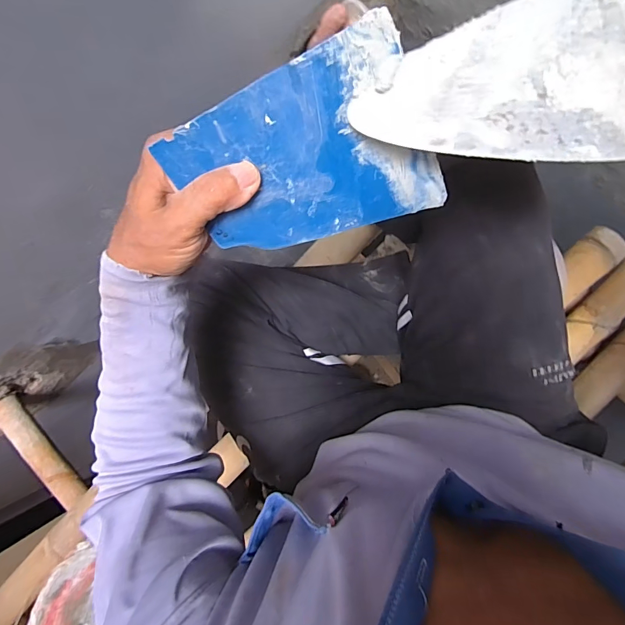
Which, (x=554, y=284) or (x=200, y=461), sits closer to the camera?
(x=200, y=461)

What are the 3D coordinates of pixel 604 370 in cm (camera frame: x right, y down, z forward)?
(43.4, 8.7, 59.4)

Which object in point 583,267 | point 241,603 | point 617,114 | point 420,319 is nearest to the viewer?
point 617,114

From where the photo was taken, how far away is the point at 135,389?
30.3 cm

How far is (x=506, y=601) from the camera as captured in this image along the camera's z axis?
0.628 feet

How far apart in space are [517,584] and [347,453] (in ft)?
0.708

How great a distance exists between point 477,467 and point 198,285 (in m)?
0.367

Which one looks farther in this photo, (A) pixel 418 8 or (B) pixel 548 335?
(A) pixel 418 8

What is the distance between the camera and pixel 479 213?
367mm

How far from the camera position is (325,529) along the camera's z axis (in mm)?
262

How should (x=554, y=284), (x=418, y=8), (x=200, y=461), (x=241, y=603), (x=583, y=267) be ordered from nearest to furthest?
(x=241, y=603) < (x=200, y=461) < (x=554, y=284) < (x=583, y=267) < (x=418, y=8)

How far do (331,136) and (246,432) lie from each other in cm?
39.2

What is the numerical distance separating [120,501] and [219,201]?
9.07 inches

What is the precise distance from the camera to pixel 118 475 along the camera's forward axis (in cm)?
32.0

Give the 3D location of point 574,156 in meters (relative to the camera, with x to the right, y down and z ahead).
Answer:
(0.134, -0.080, 0.204)

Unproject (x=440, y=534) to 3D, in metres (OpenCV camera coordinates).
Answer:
(0.077, 0.135, 0.244)

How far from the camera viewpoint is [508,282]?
15.08 inches

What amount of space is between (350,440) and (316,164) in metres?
0.288

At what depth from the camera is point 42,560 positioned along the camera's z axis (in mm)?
651

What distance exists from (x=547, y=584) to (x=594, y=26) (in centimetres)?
27.5

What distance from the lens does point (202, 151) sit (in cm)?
23.1

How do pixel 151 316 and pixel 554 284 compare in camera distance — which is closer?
pixel 151 316

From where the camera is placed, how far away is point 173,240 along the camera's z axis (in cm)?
23.9
